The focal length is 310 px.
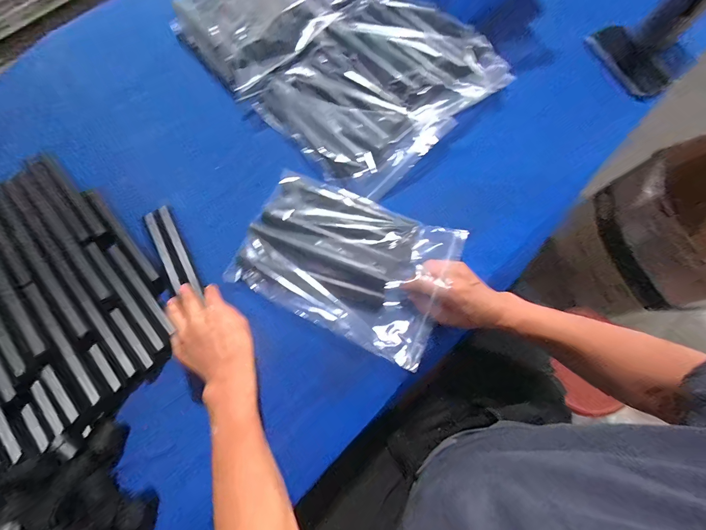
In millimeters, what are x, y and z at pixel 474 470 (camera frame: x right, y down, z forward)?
(139, 234, 348)

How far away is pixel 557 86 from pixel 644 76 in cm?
15.1

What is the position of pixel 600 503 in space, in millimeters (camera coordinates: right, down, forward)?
(181, 175, 223)

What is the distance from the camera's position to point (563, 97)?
718 mm

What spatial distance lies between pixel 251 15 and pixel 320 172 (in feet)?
1.141

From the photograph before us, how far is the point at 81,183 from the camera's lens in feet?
1.730

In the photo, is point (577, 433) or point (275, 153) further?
point (275, 153)

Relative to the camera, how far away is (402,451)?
1.595 feet

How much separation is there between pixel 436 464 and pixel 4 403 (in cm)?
59.2

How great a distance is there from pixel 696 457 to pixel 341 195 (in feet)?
1.485

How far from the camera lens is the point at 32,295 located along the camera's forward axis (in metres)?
0.447

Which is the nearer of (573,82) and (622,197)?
(573,82)

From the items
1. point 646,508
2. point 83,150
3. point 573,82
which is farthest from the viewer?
point 573,82

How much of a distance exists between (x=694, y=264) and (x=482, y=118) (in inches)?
24.59

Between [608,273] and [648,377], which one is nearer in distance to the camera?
[648,377]

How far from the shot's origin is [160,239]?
1.596ft

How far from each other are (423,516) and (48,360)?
52.5 centimetres

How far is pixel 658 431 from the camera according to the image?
0.262 meters

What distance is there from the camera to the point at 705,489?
19.7cm

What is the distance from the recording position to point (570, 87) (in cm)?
66.8

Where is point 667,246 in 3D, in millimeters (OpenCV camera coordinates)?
(771, -44, 749)

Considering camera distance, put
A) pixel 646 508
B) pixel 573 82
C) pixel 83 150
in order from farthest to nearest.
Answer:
pixel 573 82 → pixel 83 150 → pixel 646 508

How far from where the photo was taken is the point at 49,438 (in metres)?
0.406
